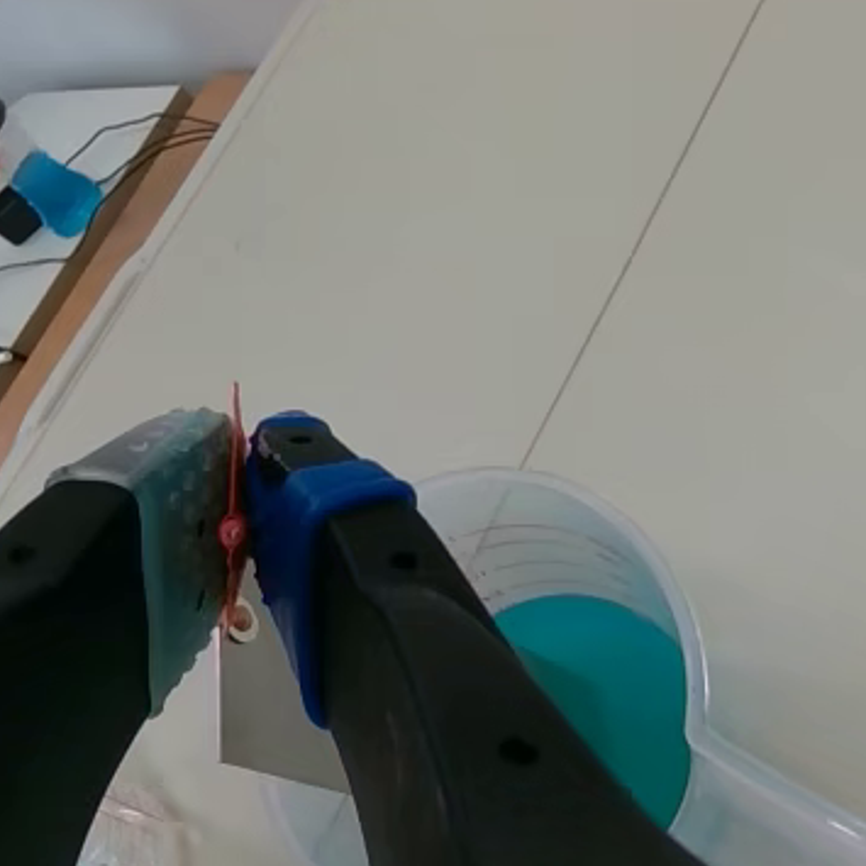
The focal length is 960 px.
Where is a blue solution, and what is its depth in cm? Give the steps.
Pixel: (62, 193)
Edge pixels: (18, 173), (91, 217)
Size in the image = sqrt((91 - 18)**2 + (217 - 173)**2) = 85 px
True size ~ 8.4 cm
Depth = focal length * true size / size in the image = 960 * 8.4 / 85 = 94.9 cm
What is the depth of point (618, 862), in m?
0.056
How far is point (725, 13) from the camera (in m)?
0.352
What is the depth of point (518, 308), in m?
0.343
